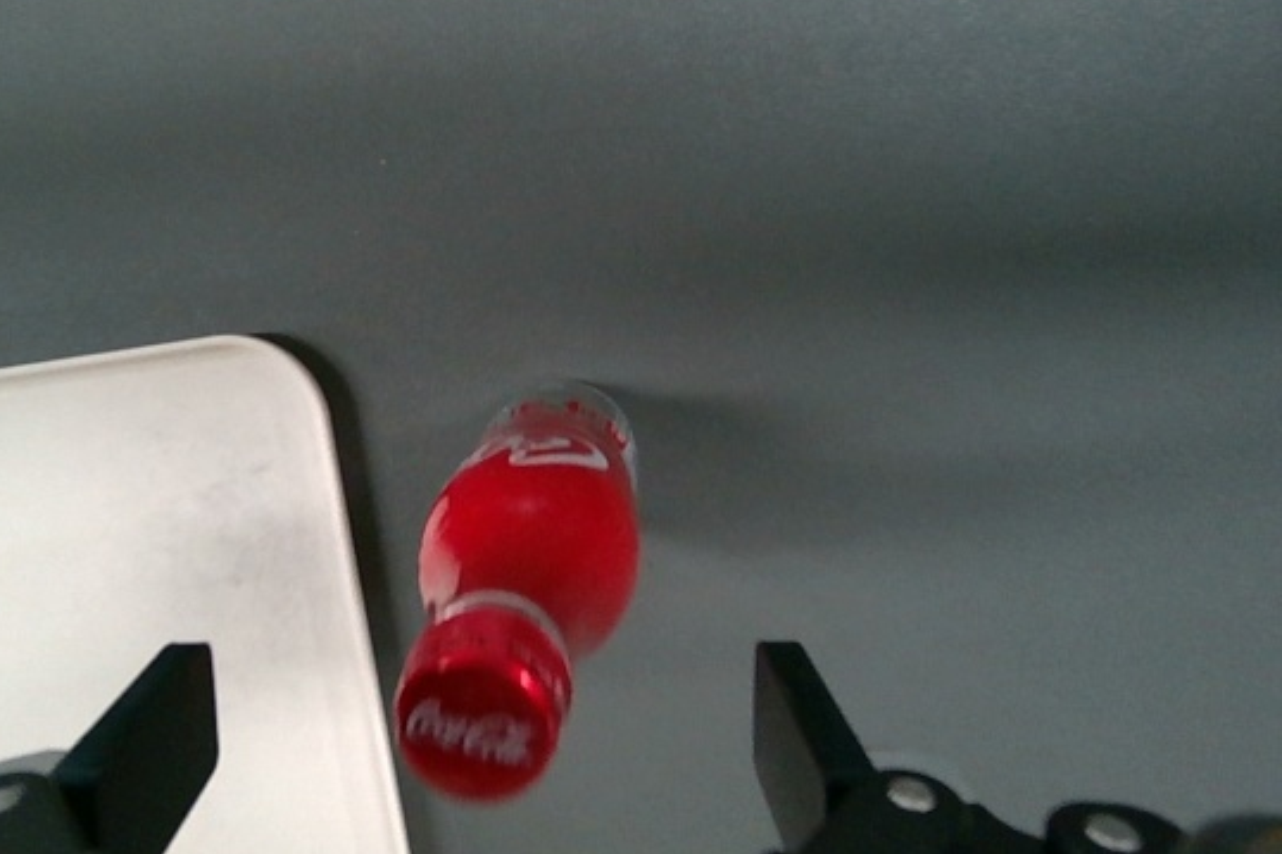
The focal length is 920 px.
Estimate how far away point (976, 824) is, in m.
0.096
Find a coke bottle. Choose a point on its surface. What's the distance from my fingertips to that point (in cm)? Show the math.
Where the fingertips would meet: pixel (474, 661), depth ≈ 15.5 cm
Coke bottle: pixel (529, 545), depth ≈ 17.7 cm
Forward = object depth − fingertip depth = 17.7 − 15.5 = 2.2 cm
Right of the fingertips ≈ 0.9 cm
Down from the fingertips ≈ -1.5 cm
Total distance = √(forward² + right² + down²) = √(2.2² + 0.9² + (-1.5)²) = 2.8 cm
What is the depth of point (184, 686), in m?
0.132
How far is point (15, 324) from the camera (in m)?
0.323
